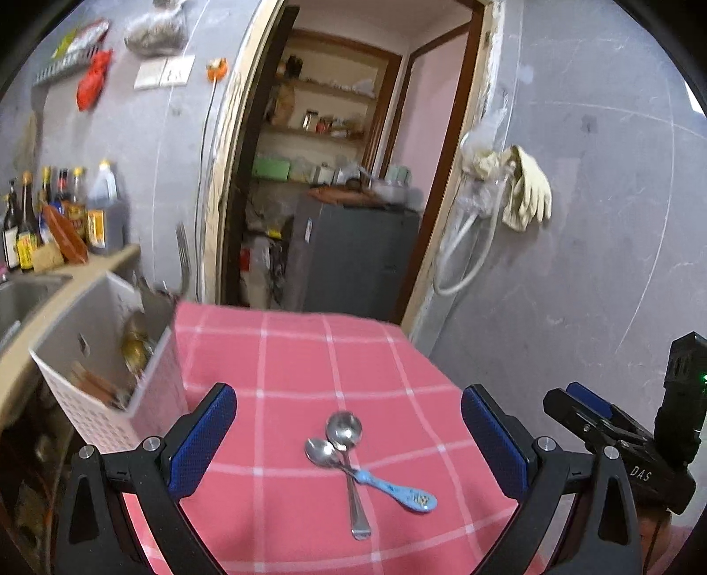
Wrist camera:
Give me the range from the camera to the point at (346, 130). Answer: 66.5 in.
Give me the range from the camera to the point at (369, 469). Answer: 10.0 in.
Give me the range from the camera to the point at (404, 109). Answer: 56.8 in.
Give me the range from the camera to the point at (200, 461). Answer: 2.8 in.
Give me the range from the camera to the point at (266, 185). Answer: 69.8 in.
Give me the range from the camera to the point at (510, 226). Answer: 25.5 in.
